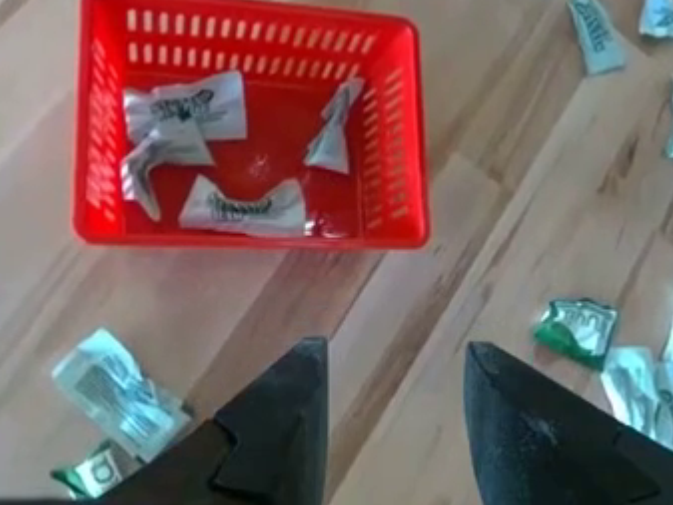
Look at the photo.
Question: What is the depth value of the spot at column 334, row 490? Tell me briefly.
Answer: Maybe 12.6 inches.

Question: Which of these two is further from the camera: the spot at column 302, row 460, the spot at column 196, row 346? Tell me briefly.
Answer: The spot at column 196, row 346 is deeper.

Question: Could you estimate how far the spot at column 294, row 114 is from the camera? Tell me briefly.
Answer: The camera is 13.6 inches from the spot at column 294, row 114.

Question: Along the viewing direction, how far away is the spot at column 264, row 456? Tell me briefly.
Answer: Roughly 2.6 inches from the viewpoint.

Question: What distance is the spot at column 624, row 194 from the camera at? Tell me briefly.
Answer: Depth: 15.7 inches.

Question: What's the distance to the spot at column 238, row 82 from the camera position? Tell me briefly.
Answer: I'd estimate 12.9 inches.

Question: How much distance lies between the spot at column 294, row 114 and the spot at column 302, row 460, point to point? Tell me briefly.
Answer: Roughly 11.2 inches in a straight line.

